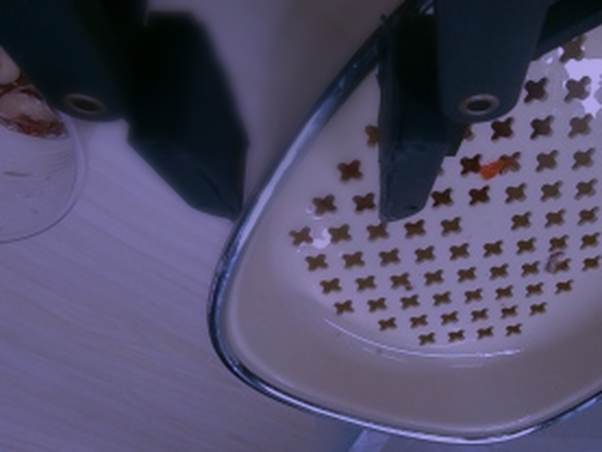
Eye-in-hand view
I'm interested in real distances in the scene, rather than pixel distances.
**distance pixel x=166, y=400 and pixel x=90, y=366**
I get 6.0 cm.

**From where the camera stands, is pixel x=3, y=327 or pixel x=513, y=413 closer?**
Pixel x=513, y=413, I think.

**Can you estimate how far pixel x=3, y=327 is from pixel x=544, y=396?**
That's roughly 29.8 cm.

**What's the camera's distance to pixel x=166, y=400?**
Somewhere near 35.6 cm.

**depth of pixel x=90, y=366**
Approximately 32.8 cm.

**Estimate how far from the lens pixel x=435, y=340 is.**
Close to 17.1 cm.

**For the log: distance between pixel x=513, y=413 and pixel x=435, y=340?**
approx 3.8 cm

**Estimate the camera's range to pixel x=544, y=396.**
Maybe 16.1 cm.

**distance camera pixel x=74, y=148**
The depth is 13.0 cm.

